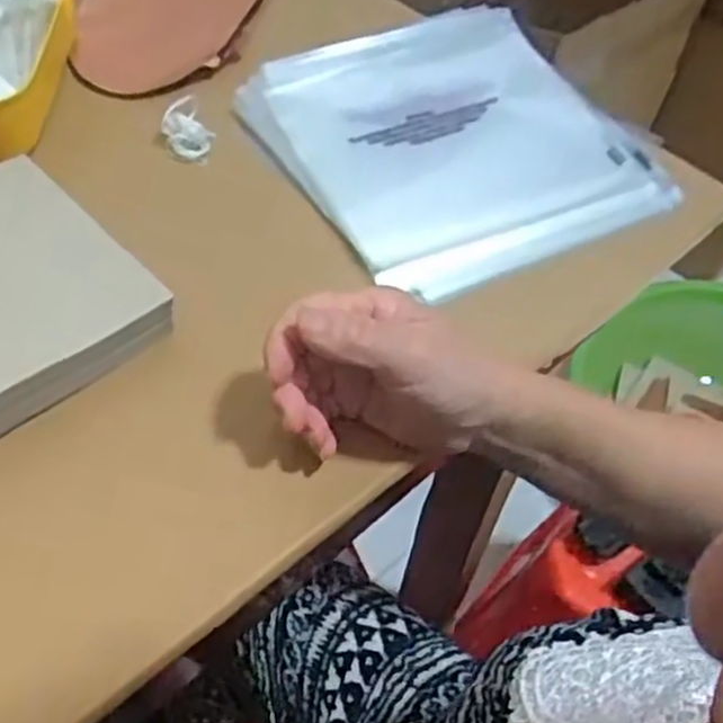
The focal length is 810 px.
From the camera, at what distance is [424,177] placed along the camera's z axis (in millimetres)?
577

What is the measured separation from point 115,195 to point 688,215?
1.292 ft

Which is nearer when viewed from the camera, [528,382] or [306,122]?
[528,382]

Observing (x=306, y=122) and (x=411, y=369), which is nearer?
(x=411, y=369)

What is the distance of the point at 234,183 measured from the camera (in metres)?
0.57

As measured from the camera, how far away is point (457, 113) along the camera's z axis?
613 millimetres

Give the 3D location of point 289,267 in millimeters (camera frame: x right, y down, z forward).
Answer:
(-55, -67, 602)

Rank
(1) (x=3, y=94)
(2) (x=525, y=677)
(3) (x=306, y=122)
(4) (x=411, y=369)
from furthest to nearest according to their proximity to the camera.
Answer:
1. (3) (x=306, y=122)
2. (1) (x=3, y=94)
3. (4) (x=411, y=369)
4. (2) (x=525, y=677)

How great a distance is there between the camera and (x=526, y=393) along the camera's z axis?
1.370 feet

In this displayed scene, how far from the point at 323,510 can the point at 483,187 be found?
0.870 ft

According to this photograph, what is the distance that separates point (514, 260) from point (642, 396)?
3.519 feet

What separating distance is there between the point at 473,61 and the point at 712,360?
3.462 ft

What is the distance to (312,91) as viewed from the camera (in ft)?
1.96

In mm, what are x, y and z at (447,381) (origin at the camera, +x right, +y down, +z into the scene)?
(39, 11, 393)

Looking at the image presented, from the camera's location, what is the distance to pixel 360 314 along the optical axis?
1.286 feet

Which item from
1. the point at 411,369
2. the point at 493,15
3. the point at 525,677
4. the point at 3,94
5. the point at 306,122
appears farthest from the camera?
the point at 493,15

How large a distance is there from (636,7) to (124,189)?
3.421 ft

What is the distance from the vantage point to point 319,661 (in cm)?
57.3

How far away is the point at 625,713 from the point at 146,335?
1.013 ft

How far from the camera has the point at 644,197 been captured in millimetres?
577

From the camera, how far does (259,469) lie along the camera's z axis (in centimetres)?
42.7

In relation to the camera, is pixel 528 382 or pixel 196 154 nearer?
pixel 528 382

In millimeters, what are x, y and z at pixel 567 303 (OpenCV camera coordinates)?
(121, -32, 519)
